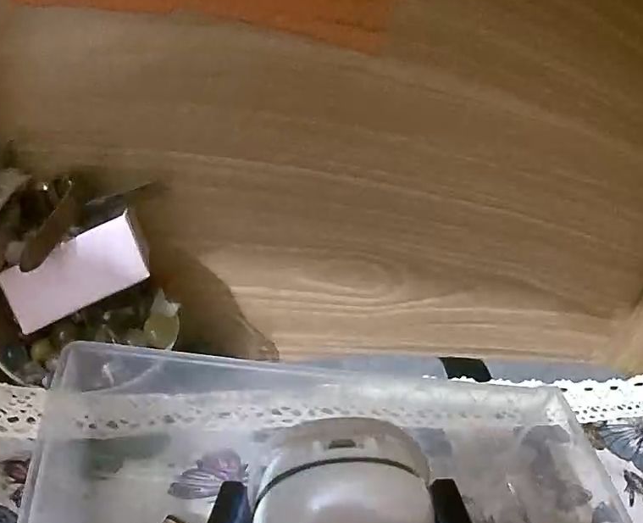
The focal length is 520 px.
How much farther away does the spot at pixel (8, 286) sit than the white gadget at (345, 521)?
A) 74 mm
B) 126 mm
Answer: B)
How much farther away does the spot at pixel (562, 306) sit than the spot at pixel (9, 141)?
A) 370 mm
B) 173 mm
C) 791 mm
Answer: B)
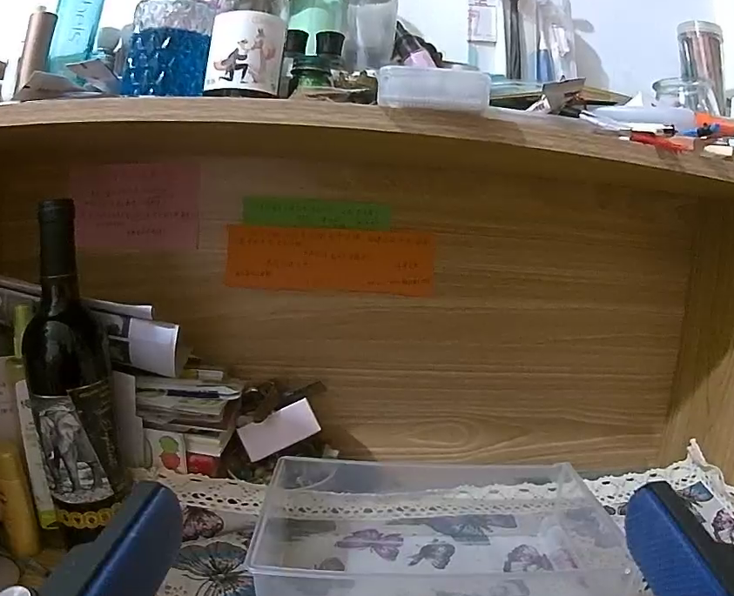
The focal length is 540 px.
How much farther away does the spot at pixel (621, 1) sit than the spot at pixel (201, 17)?
A) 202 mm
B) 756 mm
C) 391 mm
D) 105 mm
Answer: A)
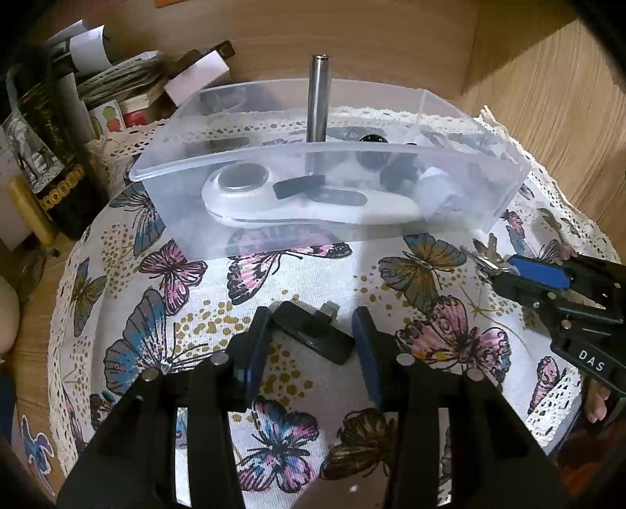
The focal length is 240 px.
How much farther away does the metal rod at (319, 98) sit than the small black dongle at (313, 333)?
A) 30 mm
B) 7 mm
C) 15 mm
D) 62 mm
Answer: A)
